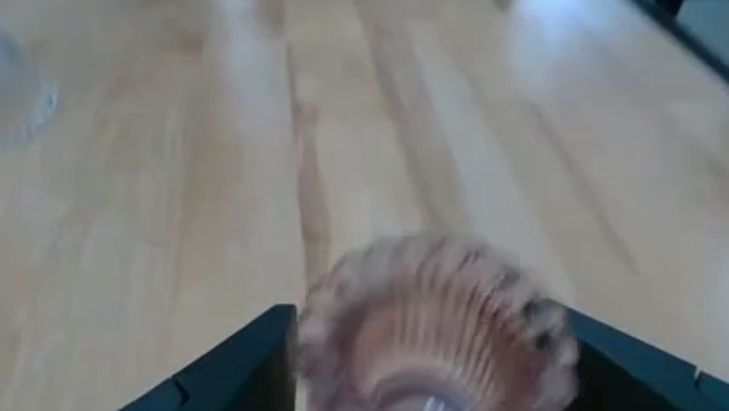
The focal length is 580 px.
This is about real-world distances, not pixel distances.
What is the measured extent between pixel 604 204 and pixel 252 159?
0.148 metres

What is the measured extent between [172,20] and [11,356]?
0.820 feet

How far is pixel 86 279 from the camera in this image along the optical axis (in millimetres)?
199

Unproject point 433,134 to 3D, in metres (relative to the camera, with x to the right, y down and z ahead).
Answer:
(0.032, -0.033, 0.271)

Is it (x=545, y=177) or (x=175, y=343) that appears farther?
(x=545, y=177)

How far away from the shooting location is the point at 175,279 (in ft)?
0.656

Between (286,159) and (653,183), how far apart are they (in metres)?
0.157

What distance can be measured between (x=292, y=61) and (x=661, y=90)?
0.198m

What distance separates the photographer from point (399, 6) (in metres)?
0.387

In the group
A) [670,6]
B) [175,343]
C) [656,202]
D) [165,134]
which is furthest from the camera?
[670,6]

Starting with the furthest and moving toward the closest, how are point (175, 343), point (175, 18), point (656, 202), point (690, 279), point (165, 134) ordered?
point (175, 18) → point (165, 134) → point (656, 202) → point (690, 279) → point (175, 343)

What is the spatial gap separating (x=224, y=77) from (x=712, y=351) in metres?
0.251

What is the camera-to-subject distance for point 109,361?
17.4 centimetres

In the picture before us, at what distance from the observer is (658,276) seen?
0.206 metres

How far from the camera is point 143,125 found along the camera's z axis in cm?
27.3

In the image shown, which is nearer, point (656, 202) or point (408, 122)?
point (656, 202)

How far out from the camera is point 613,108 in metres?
0.293

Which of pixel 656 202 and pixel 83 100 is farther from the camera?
pixel 83 100

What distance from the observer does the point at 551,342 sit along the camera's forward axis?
89 millimetres

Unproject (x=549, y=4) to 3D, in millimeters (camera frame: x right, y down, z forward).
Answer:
(124, -135, 394)

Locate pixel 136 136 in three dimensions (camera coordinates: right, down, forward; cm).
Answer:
(-10.5, -3.2, 26.6)

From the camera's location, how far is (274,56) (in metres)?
0.328

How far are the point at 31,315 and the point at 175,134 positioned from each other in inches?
4.29
